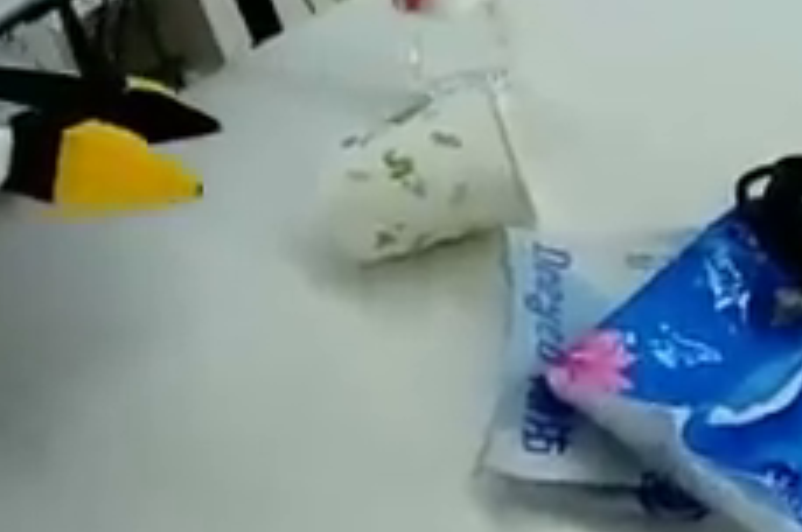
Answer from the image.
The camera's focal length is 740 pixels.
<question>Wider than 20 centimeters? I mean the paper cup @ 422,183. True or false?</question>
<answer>false</answer>
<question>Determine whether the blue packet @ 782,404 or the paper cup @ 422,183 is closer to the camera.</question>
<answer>It looks like the blue packet is nearer.</answer>
